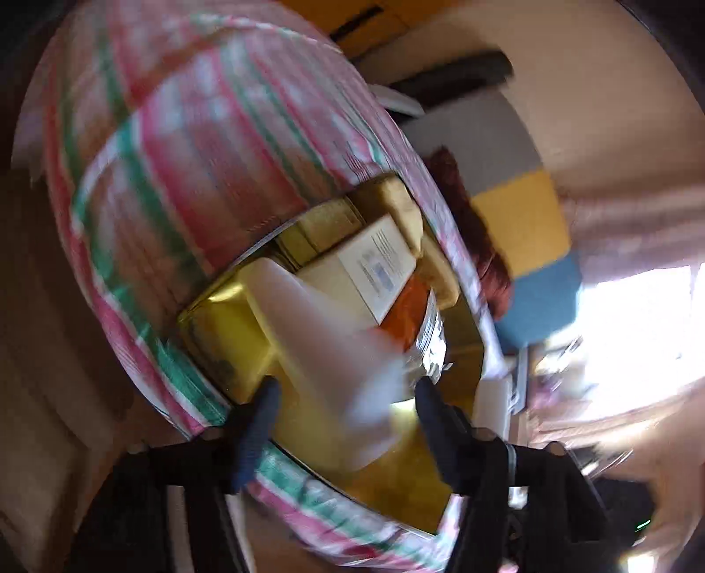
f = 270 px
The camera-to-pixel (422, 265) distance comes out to 9 inches.
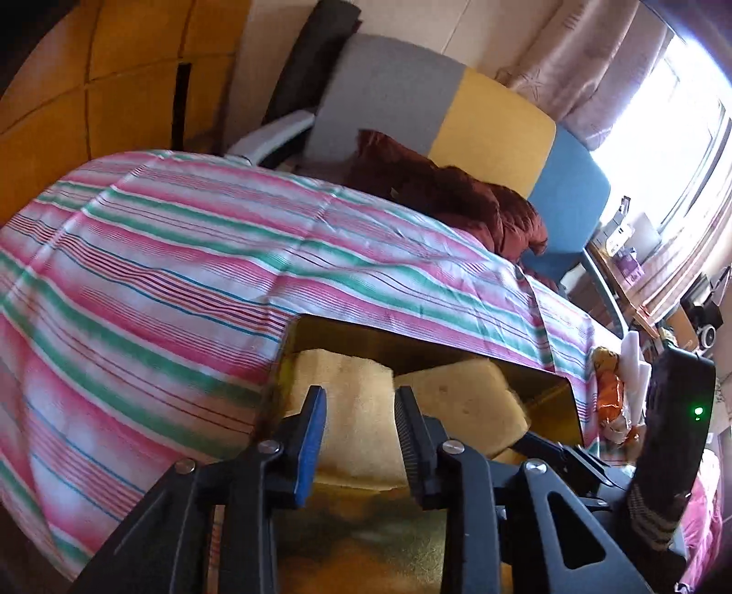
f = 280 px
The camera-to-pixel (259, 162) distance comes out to 19 inches.
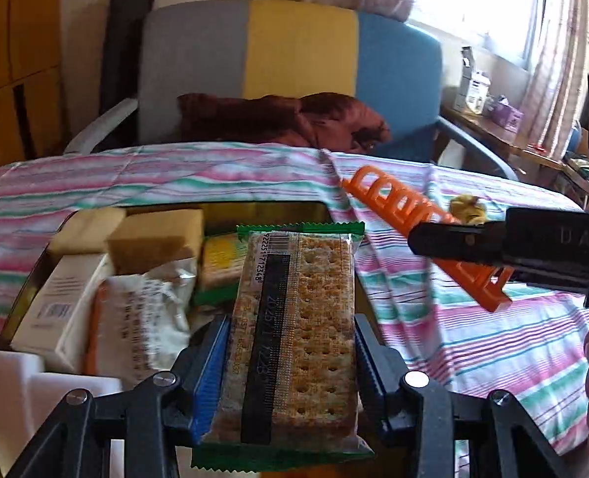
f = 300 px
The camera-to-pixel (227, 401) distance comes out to 3 inches.
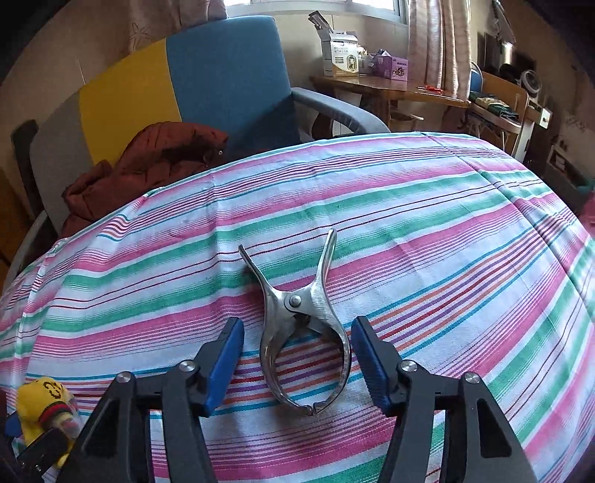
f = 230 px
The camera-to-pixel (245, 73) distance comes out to 21 inches.
